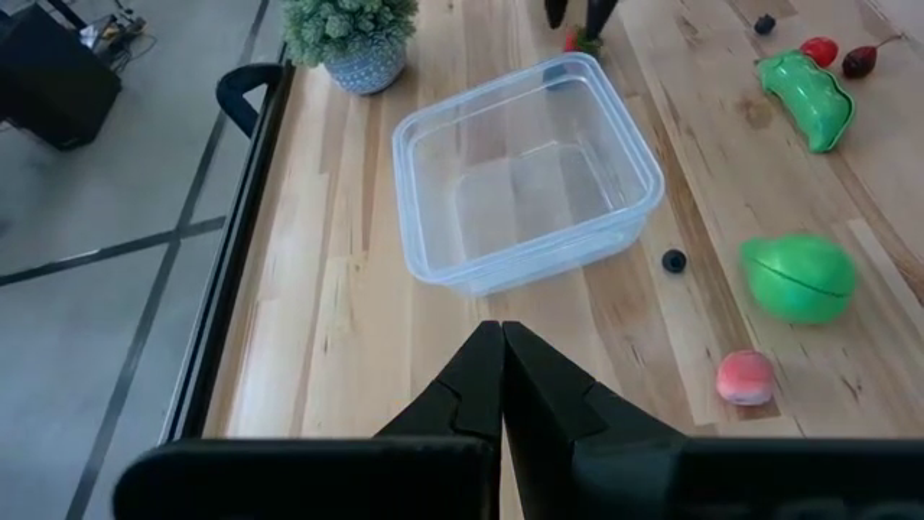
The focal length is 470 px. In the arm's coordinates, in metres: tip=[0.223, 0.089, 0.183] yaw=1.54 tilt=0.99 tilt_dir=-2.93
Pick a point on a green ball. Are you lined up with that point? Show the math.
Green ball: pixel (800, 272)
Spot straight below the gripper: (603, 482)
Offset right in the picture ~ 0.119 m
Offset up in the picture ~ 0.087 m
Picture right, in the arm's axes = (cos(yaw), sin(yaw)) = (cos(1.54), sin(1.54)) = (0.031, 1.000)
Picture up, in the arm's axes = (-sin(yaw), cos(yaw)) = (-1.000, 0.031)
Move = offset right * picture right + offset up * picture up = 0.119 * (0.031, 1.000) + 0.087 * (-1.000, 0.031) = (-0.083, 0.122) m
New position = tip + move = (0.223, 0.089) + (-0.083, 0.122) = (0.140, 0.211) m
Length of the move = sqrt((-0.083)**2 + 0.122**2) = 0.148 m
Lined up (within 0.02 m)? 0.148 >= 0.02, so no
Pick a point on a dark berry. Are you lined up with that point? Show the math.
Dark berry: pixel (674, 259)
Spot straight below the gripper: (603, 482)
Offset right in the picture ~ 0.068 m
Offset up in the picture ~ 0.130 m
Picture right, in the arm's axes = (cos(yaw), sin(yaw)) = (cos(1.54), sin(1.54)) = (0.031, 1.000)
Picture up, in the arm's axes = (-sin(yaw), cos(yaw)) = (-1.000, 0.031)
Move = offset right * picture right + offset up * picture up = 0.068 * (0.031, 1.000) + 0.130 * (-1.000, 0.031) = (-0.128, 0.072) m
New position = tip + move = (0.223, 0.089) + (-0.128, 0.072) = (0.095, 0.161) m
Length of the move = sqrt((-0.128)**2 + 0.072**2) = 0.147 m
Lined up (within 0.02 m)? 0.147 >= 0.02, so no
